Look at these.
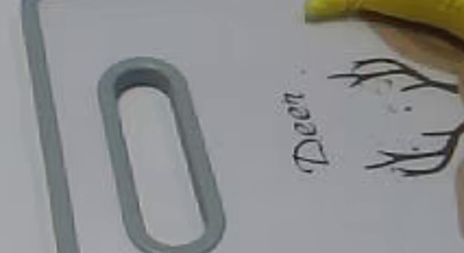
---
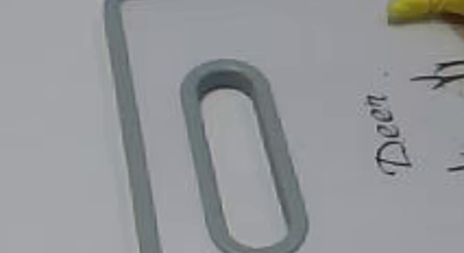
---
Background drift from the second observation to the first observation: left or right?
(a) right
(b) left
b
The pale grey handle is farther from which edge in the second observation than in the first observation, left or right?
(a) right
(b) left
b
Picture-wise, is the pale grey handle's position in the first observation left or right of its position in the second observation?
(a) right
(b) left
b
